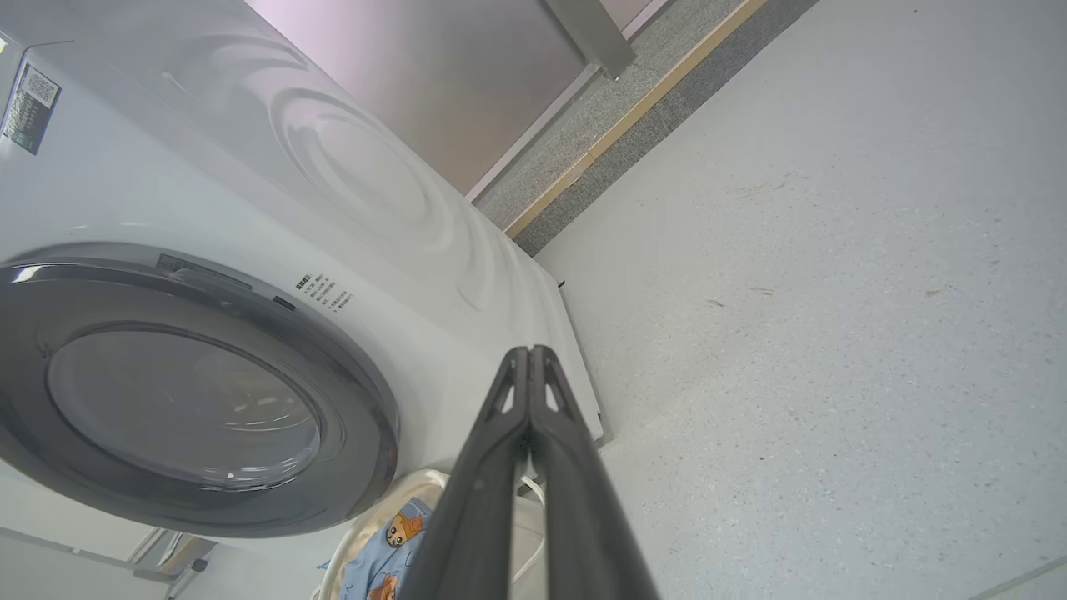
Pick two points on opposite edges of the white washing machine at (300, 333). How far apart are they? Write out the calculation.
Real size: about 84.8 cm
Edge pixels: (300, 52), (300, 559)
Size in pixels = 559 - 52 = 507 px
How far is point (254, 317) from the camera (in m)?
0.38
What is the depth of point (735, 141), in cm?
84.2
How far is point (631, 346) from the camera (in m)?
0.72
